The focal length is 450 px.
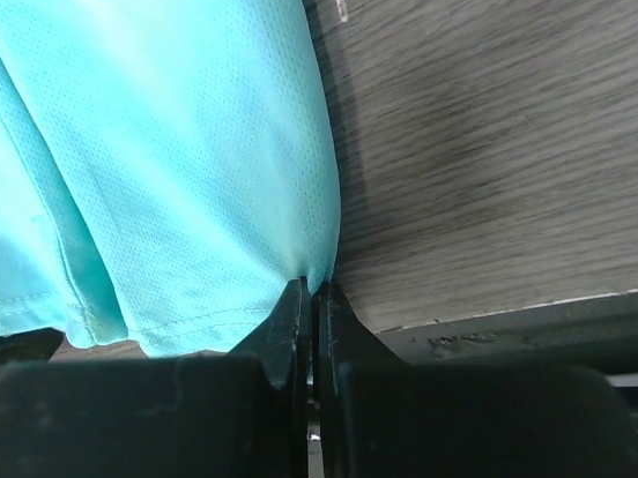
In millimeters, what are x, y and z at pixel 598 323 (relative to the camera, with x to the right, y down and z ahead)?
(88, 27, 139)

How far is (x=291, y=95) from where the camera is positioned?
114 millimetres

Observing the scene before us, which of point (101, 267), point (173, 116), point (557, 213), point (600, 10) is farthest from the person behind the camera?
point (101, 267)

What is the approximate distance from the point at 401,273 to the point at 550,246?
4.2 cm

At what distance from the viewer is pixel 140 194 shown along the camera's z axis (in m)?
0.15

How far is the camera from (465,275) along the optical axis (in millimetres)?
130

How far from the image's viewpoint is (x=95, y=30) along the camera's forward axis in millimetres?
128

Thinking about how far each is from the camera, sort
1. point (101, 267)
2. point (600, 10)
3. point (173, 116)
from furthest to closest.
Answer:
point (101, 267), point (173, 116), point (600, 10)

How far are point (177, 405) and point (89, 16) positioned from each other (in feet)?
0.42

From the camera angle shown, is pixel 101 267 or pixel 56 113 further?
pixel 101 267

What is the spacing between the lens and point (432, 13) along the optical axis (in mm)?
100

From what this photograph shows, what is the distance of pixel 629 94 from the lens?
0.09m

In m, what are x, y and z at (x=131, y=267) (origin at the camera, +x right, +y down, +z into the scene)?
(-0.067, 0.010, 0.162)

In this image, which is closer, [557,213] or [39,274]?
[557,213]

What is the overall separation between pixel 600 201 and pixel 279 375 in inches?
3.40

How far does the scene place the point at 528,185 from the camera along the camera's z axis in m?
0.11

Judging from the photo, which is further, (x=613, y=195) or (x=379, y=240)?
(x=379, y=240)

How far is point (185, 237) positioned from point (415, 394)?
0.427 ft

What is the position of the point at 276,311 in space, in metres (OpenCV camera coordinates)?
(-0.011, 0.018, 0.115)

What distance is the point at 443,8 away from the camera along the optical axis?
0.324 feet

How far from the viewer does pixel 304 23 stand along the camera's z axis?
0.11 m

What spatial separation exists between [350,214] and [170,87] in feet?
0.20

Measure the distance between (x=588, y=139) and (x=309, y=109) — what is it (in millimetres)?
66
